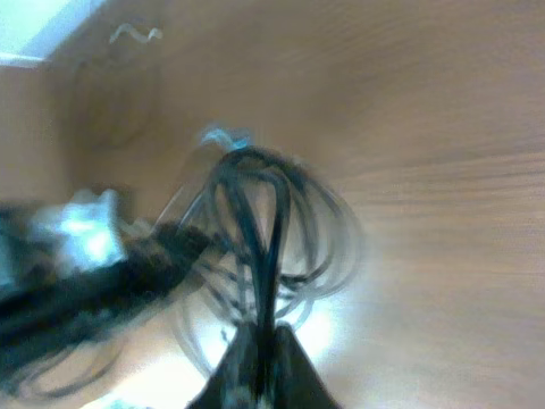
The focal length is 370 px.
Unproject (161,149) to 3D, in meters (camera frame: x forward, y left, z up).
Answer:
(0.544, 0.164, 0.082)

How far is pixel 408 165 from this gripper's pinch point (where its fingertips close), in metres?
0.30

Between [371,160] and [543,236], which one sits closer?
[543,236]

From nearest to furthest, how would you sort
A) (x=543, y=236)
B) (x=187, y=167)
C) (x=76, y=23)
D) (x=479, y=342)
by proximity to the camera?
(x=543, y=236)
(x=479, y=342)
(x=187, y=167)
(x=76, y=23)

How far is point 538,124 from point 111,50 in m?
0.56

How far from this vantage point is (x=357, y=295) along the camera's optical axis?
0.41 m

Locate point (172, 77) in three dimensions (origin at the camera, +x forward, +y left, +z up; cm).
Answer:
(50.3, 13.8, 17.4)

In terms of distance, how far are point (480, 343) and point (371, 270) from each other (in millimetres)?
120

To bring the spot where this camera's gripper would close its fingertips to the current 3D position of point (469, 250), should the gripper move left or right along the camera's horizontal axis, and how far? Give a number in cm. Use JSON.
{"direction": "right", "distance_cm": 18.3}

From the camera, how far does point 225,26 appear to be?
1.436 ft

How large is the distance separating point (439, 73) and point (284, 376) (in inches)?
12.98

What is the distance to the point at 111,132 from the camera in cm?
60.4

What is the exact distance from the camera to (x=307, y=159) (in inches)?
16.27

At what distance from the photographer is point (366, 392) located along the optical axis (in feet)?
1.42

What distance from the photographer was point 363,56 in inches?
14.01

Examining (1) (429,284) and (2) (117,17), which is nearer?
(1) (429,284)

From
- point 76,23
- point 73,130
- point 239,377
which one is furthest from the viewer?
point 73,130

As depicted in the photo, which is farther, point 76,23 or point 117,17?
point 76,23

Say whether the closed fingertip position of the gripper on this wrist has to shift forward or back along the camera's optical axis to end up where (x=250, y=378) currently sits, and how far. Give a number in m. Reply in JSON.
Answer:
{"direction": "back", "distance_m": 0.030}

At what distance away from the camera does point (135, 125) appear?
0.57 m

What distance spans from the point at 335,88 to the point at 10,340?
34.9cm

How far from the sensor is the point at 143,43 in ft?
1.71

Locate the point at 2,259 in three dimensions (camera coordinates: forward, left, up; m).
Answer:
(0.259, 0.192, -0.039)

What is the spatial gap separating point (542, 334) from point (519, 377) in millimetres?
50

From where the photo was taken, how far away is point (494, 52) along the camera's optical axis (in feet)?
0.98

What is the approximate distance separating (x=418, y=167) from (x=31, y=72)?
74.4 centimetres

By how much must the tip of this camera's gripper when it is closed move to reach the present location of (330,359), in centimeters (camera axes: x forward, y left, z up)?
(35.7, -7.3, -15.6)
